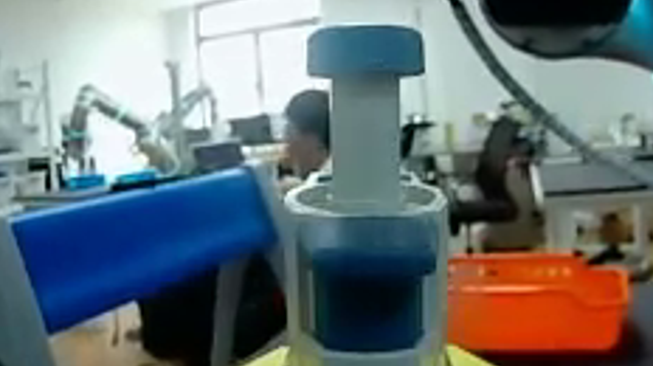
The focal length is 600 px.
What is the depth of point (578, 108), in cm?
518.7
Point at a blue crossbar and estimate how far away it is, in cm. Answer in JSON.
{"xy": [105, 254], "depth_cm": 33.2}
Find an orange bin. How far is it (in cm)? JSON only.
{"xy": [513, 299], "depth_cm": 67.8}
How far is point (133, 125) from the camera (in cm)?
292.3
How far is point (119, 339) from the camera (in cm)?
282.7
